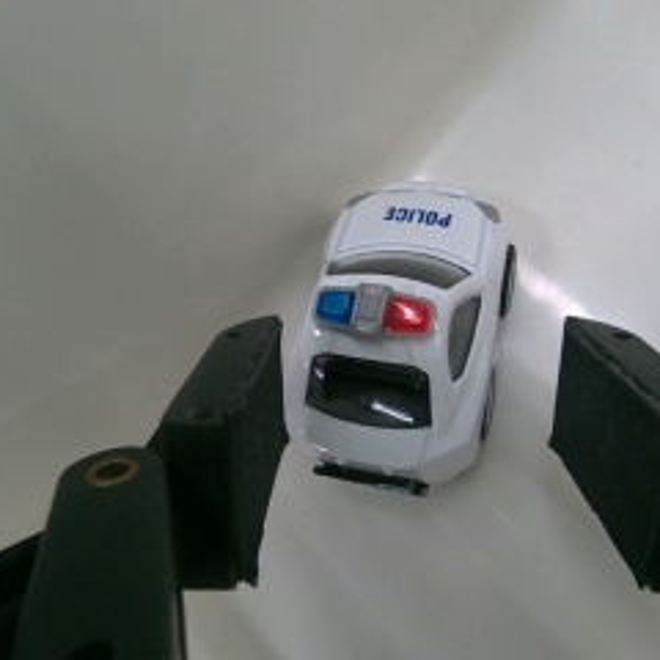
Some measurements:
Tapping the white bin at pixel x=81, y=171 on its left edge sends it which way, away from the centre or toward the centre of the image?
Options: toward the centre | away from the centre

toward the centre

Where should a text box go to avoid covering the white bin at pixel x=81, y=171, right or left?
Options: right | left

right

